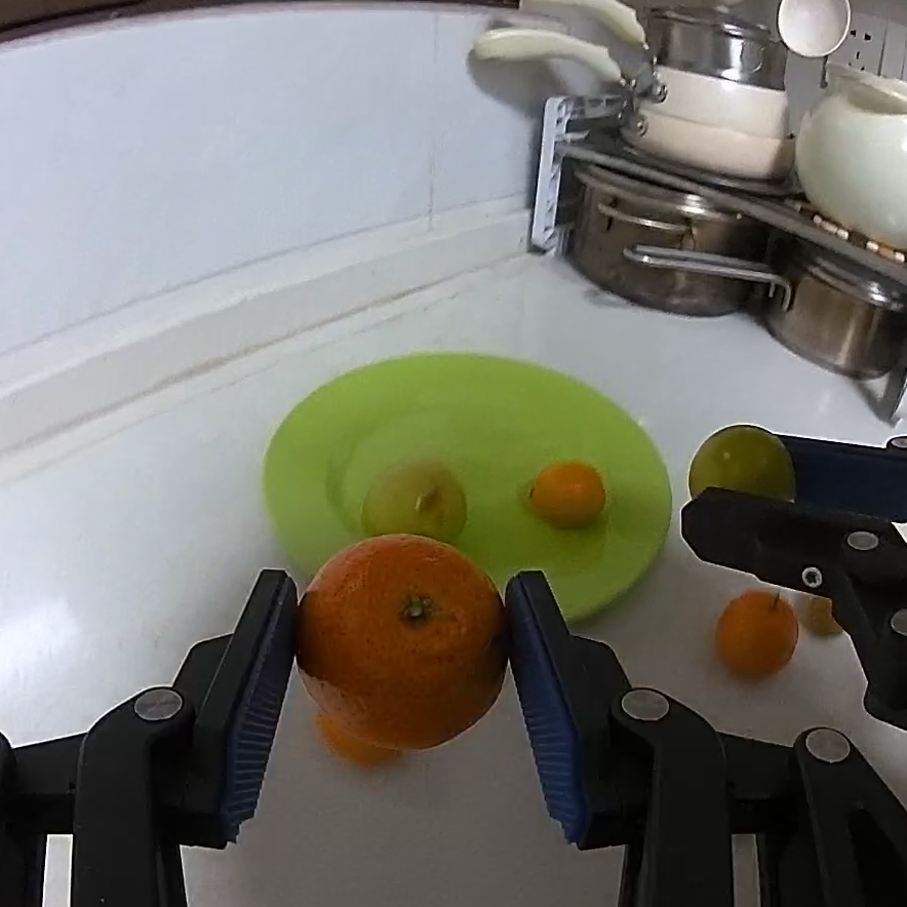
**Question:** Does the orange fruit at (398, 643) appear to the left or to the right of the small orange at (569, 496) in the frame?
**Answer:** Left

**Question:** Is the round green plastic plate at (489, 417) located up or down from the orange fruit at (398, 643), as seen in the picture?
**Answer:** Up

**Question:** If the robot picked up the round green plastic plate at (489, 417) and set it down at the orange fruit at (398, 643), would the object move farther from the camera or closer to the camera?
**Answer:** Closer

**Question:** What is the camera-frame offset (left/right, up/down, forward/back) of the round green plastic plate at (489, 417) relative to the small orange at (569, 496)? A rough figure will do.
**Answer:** 3 cm to the left, then 4 cm up, then 9 cm forward

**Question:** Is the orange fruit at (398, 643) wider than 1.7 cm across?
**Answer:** Yep

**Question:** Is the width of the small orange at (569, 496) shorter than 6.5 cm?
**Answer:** Yep

